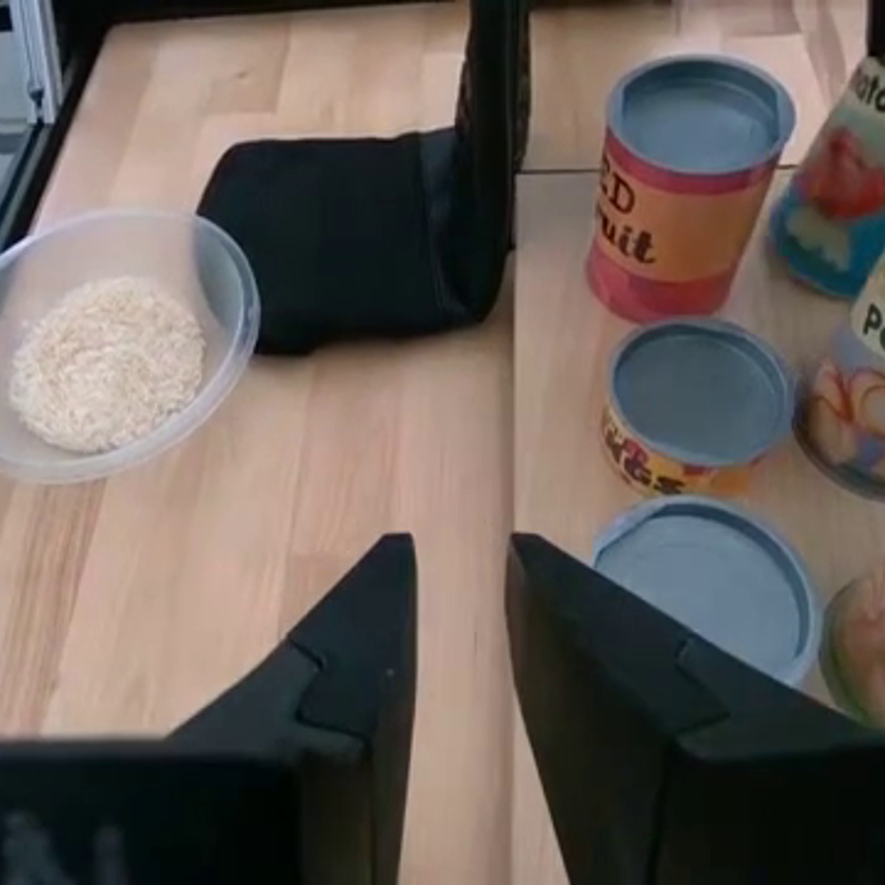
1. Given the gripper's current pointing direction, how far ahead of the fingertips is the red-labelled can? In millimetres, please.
214 millimetres
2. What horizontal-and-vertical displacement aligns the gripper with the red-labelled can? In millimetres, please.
Right: 101 millimetres and up: 60 millimetres
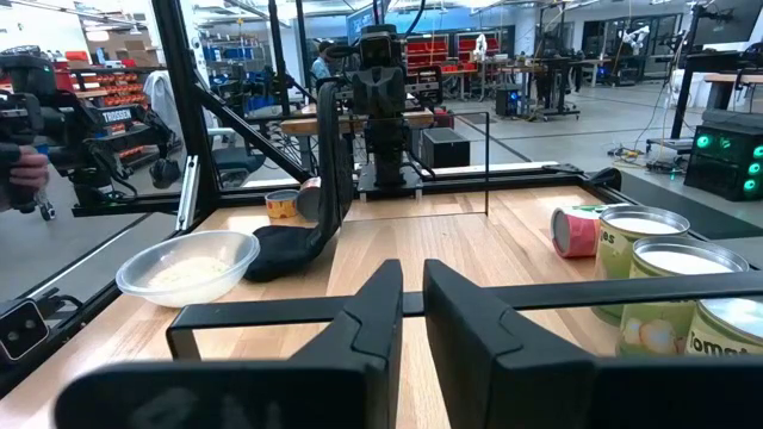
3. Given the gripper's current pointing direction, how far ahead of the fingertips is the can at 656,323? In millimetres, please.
140 millimetres
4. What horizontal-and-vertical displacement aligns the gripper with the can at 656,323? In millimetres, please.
Right: 193 millimetres and down: 119 millimetres
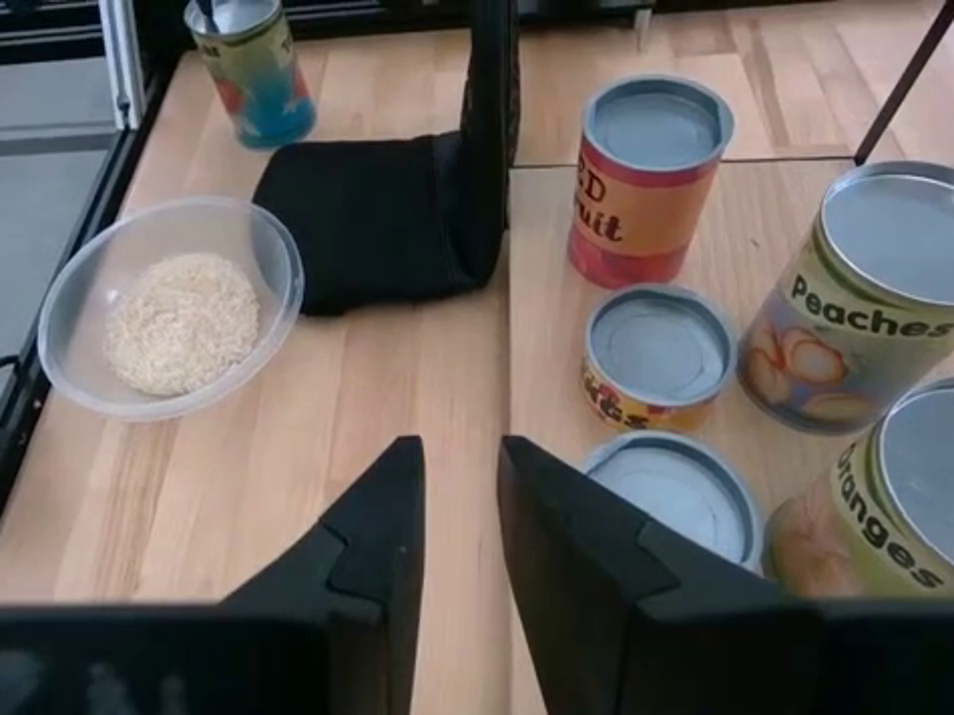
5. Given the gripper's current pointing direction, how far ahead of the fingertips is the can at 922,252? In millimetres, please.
125 millimetres
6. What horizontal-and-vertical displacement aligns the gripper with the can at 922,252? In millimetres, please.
Right: 168 millimetres and up: 13 millimetres
